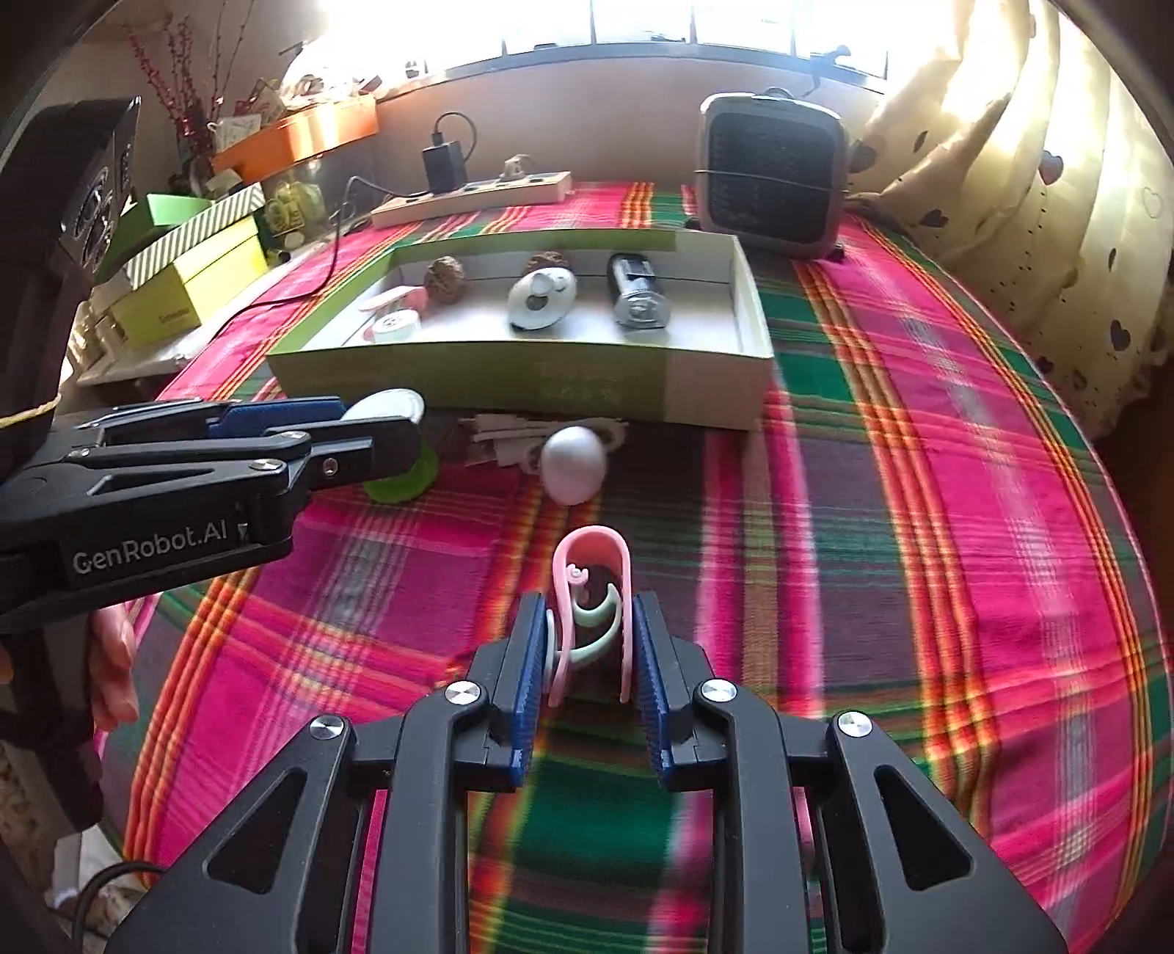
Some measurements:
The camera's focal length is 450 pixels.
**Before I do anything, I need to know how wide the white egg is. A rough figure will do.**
Approx. 2 centimeters.

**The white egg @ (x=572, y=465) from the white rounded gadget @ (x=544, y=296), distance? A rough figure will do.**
Approx. 12 centimeters.

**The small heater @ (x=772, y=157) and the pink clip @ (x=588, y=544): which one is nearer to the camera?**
The pink clip.

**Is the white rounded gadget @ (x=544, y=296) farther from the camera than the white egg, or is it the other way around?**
The white rounded gadget.

